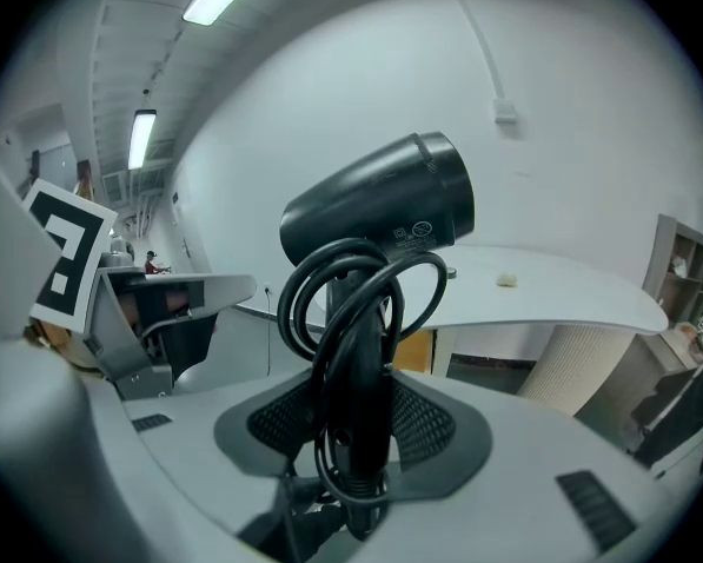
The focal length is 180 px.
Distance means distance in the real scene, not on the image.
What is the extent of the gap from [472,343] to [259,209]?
1.682 metres

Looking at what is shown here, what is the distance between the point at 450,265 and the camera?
545 millimetres

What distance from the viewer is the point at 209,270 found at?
2.022 metres

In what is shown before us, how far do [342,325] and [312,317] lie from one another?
4.569ft

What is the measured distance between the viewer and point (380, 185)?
0.091 m

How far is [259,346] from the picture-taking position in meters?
1.416

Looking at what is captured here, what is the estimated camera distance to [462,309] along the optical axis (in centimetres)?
34.0

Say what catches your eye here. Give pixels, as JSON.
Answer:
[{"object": "cord", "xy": [325, 293]}]

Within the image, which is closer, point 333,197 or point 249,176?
point 333,197

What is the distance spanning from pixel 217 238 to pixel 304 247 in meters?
2.123

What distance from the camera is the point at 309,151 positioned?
2.796 ft

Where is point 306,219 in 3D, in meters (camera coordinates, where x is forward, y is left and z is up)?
(0.109, 0.029, 0.040)

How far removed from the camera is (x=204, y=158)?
1251mm

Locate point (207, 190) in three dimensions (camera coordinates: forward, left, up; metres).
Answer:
(1.400, 1.478, 0.937)

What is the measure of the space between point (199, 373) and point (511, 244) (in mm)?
2264

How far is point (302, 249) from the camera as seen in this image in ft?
0.377

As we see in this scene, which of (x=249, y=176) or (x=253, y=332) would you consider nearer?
(x=249, y=176)

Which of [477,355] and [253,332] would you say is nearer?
[477,355]
